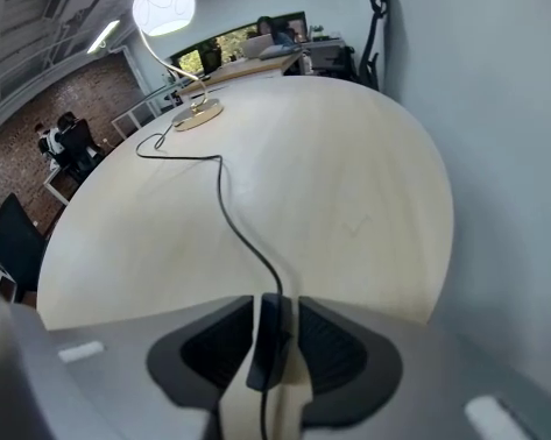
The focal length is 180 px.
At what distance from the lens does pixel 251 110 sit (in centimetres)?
37.7

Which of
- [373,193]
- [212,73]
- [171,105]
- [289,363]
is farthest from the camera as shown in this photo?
[171,105]

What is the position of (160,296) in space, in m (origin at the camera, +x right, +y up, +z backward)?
(-0.111, -0.074, -0.146)

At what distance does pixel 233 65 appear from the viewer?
119.9 centimetres

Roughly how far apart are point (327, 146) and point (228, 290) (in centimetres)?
21.3

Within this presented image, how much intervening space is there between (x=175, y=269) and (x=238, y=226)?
0.08 metres

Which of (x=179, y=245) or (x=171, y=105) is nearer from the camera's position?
(x=179, y=245)

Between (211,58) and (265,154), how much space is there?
2.62 meters

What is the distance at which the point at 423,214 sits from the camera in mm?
136

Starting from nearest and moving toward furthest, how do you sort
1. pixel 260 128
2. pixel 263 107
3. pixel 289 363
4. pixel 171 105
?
pixel 289 363 → pixel 260 128 → pixel 263 107 → pixel 171 105

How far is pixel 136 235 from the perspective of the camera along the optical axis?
20.4cm

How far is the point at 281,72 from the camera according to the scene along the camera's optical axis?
812 millimetres

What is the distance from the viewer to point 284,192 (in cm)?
18.9

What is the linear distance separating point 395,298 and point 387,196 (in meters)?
0.10

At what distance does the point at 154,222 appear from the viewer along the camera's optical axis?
0.21 m

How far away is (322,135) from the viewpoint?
0.799ft

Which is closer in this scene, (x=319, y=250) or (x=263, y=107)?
(x=319, y=250)

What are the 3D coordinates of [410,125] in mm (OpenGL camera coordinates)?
(220, 153, -223)

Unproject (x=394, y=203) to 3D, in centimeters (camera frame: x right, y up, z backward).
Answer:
(11.5, 1.6, -15.1)

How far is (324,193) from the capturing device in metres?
0.18

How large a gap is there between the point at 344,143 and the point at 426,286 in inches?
7.72

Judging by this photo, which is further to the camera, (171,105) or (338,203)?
(171,105)

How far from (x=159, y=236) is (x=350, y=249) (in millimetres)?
211
